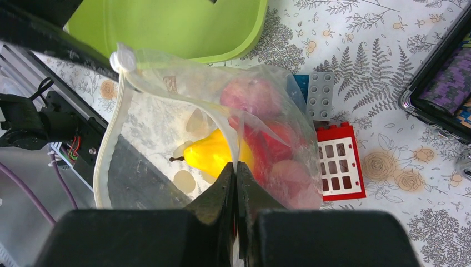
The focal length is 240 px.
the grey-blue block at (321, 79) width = 3.1 centimeters
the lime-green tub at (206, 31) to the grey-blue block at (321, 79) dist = 21.1 centimeters
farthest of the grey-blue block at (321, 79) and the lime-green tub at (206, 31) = The lime-green tub
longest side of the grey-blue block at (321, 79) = 6.3 centimeters
